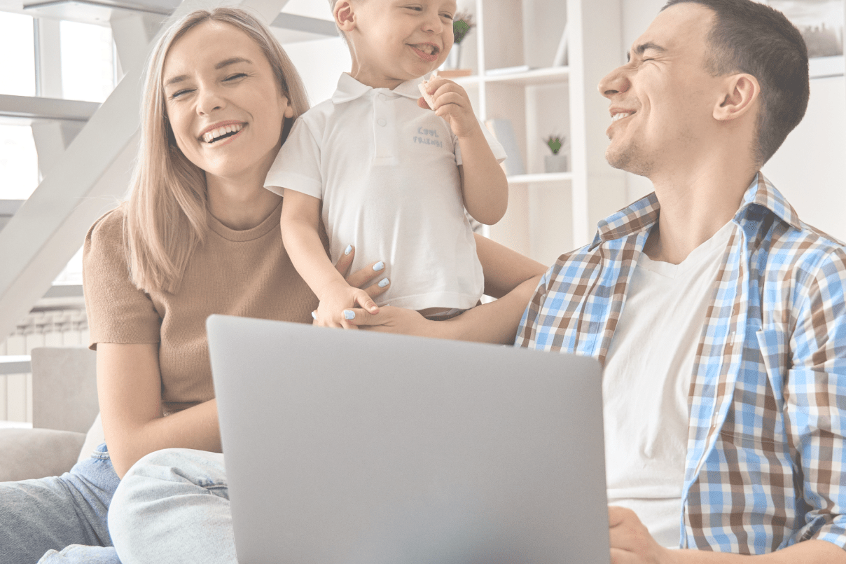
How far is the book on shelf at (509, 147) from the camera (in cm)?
432.0
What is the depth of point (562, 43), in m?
4.25
